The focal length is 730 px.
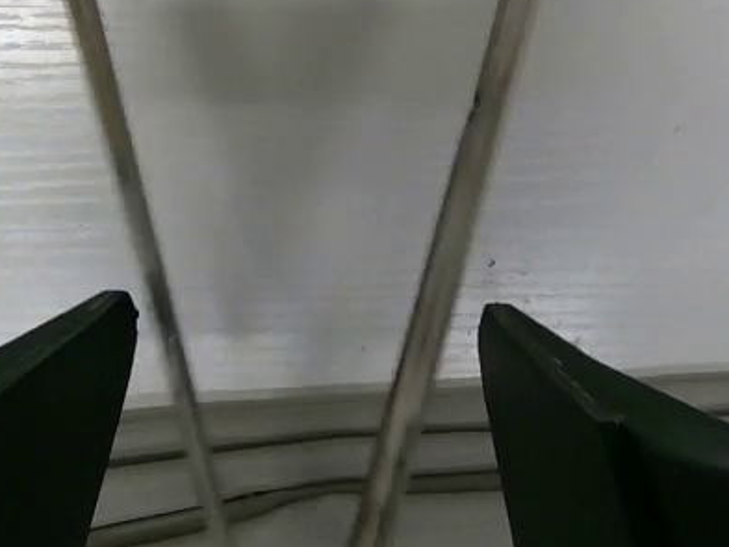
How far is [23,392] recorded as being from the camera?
99 mm

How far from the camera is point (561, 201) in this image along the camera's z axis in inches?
8.34

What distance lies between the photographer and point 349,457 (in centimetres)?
22.8

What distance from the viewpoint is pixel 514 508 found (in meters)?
0.13

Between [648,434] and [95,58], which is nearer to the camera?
[648,434]

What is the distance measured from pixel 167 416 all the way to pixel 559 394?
0.486 ft

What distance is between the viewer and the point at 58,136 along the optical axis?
0.18 metres

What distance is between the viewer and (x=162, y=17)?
0.572ft

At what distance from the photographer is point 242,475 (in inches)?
8.79

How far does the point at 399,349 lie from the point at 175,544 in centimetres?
9.2

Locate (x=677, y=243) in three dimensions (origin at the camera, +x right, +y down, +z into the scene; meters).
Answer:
(0.095, -0.009, 0.224)

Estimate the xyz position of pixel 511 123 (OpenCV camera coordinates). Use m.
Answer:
(0.040, -0.041, 0.200)

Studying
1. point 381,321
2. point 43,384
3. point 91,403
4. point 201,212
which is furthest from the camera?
point 381,321

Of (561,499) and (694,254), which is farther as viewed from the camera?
(694,254)

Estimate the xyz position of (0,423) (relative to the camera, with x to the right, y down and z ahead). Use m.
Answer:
(-0.047, 0.020, 0.093)

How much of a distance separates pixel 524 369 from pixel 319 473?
0.12m

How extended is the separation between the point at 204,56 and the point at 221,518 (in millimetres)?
139

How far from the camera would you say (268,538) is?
0.770 feet

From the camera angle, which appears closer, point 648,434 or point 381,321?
point 648,434

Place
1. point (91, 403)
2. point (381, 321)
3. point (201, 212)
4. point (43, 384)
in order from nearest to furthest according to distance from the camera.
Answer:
point (43, 384)
point (91, 403)
point (201, 212)
point (381, 321)

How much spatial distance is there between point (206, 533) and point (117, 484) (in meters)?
0.03

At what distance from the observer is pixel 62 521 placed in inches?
4.55

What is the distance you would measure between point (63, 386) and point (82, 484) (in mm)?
20
